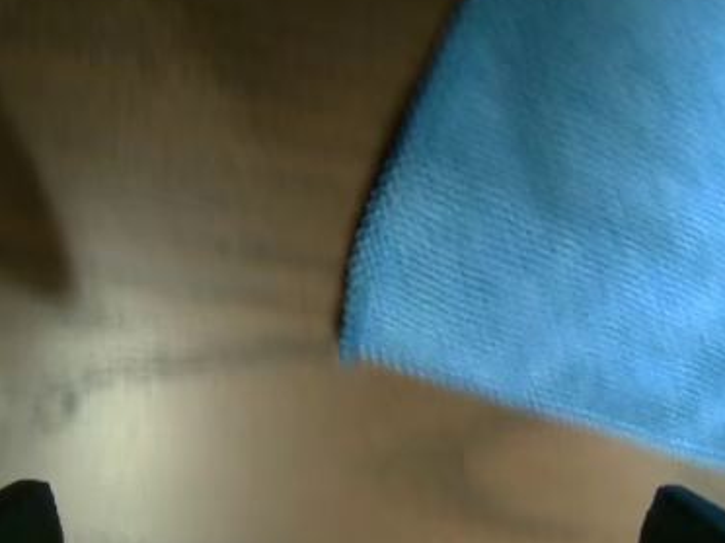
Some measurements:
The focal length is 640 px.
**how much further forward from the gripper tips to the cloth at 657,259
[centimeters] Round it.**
8 cm

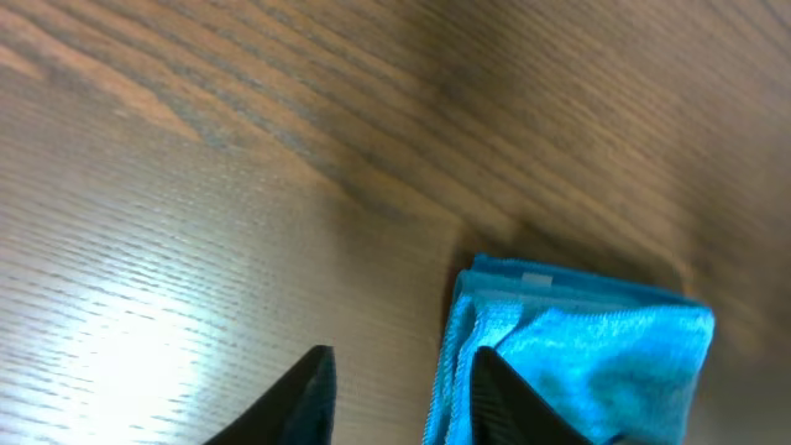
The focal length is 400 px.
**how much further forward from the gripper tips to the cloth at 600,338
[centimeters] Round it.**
7 cm

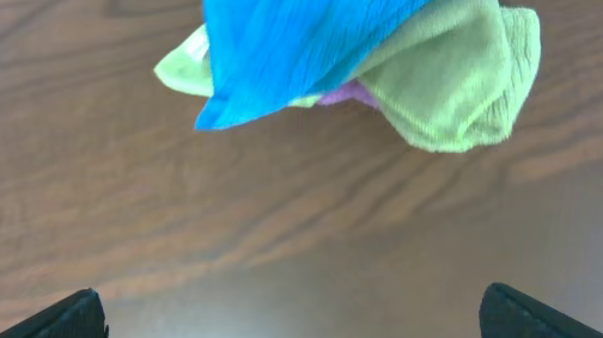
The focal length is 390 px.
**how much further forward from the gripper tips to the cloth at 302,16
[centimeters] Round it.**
20 cm

